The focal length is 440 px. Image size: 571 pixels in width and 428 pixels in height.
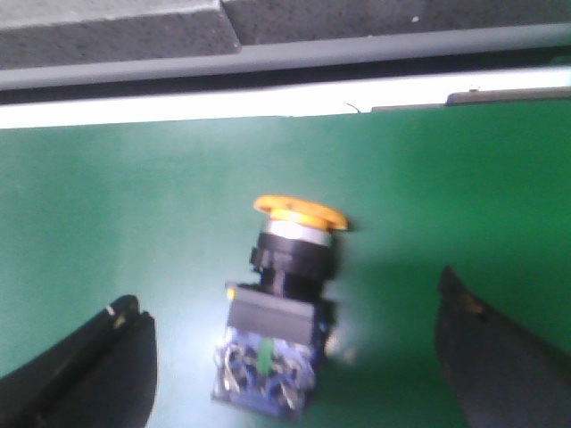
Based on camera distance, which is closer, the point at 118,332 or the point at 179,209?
the point at 118,332

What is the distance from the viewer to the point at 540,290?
173 millimetres

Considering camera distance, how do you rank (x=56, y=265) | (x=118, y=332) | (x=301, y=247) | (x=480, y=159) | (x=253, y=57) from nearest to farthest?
1. (x=118, y=332)
2. (x=301, y=247)
3. (x=480, y=159)
4. (x=56, y=265)
5. (x=253, y=57)

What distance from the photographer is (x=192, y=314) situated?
19.3cm

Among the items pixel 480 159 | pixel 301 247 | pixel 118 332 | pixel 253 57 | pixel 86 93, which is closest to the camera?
pixel 118 332

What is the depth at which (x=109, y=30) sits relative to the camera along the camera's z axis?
0.23 metres

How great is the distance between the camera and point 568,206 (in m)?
0.18

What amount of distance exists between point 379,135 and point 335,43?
0.228 ft

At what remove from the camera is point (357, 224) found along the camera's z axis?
0.623ft

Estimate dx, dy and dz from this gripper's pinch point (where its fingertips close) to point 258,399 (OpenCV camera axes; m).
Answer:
(-0.011, 0.034, 0.033)

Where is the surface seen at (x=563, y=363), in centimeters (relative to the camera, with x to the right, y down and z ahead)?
(4.9, 2.8, 7.7)

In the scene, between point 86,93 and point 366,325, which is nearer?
point 366,325

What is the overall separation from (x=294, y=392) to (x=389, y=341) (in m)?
0.05

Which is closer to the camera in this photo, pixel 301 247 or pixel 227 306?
pixel 301 247

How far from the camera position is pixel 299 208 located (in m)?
0.17

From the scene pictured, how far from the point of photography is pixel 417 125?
0.20 m

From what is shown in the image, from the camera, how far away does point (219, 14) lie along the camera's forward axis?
0.694ft

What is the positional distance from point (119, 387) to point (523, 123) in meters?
0.18

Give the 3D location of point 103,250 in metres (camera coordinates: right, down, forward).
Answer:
(-0.084, 0.022, 0.208)

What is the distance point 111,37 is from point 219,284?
0.14 m

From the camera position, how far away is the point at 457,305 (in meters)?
0.10

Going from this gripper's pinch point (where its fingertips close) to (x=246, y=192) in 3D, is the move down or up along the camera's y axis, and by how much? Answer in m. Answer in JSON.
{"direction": "up", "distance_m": 0.037}

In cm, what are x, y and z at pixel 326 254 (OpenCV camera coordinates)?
(1.7, 2.0, 17.0)

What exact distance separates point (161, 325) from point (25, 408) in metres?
0.13

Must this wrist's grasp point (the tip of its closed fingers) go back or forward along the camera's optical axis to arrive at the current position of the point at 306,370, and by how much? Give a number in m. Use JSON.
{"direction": "forward", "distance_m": 0.034}

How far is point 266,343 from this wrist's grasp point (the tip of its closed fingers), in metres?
0.04

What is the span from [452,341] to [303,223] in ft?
0.24
